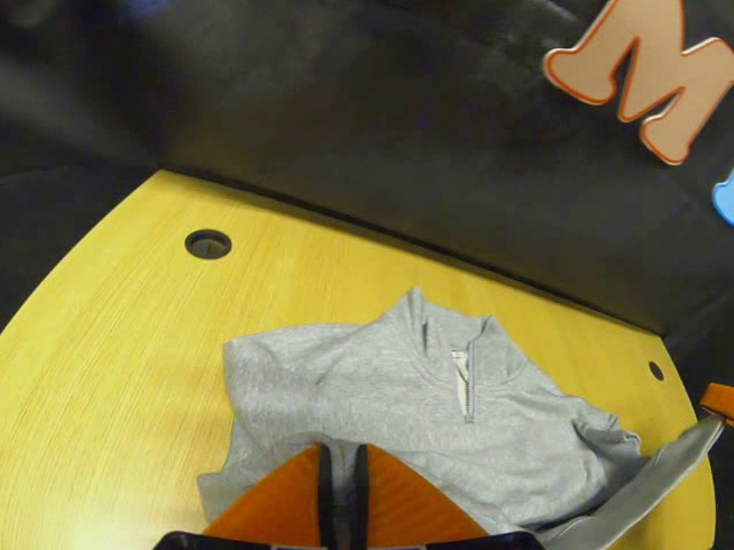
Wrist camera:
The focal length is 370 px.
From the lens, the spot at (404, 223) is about 17.6 in away.
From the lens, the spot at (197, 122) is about 12.4 in away.
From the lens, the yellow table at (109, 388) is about 8.7 in away.
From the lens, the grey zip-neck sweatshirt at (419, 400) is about 12.6 in away.
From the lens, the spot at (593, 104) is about 11.8 in away.
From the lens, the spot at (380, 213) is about 17.0 in away.
